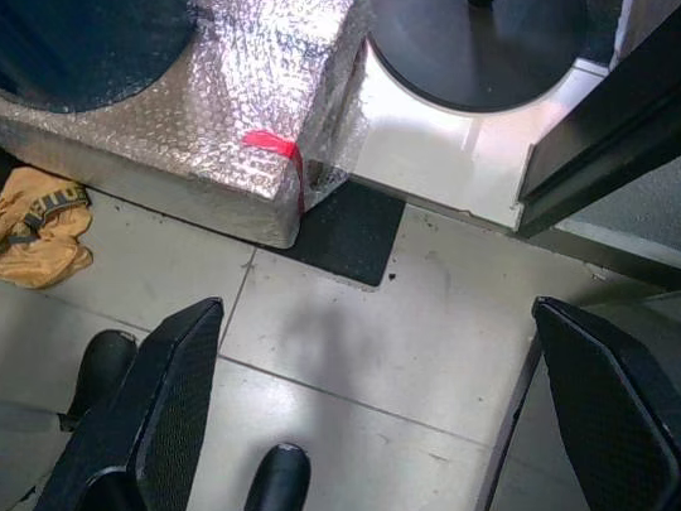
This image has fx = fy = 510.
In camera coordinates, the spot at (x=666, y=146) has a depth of 41 cm.
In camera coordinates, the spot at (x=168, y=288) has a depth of 69 cm.
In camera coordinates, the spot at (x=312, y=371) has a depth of 69 cm.
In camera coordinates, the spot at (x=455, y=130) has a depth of 71 cm.
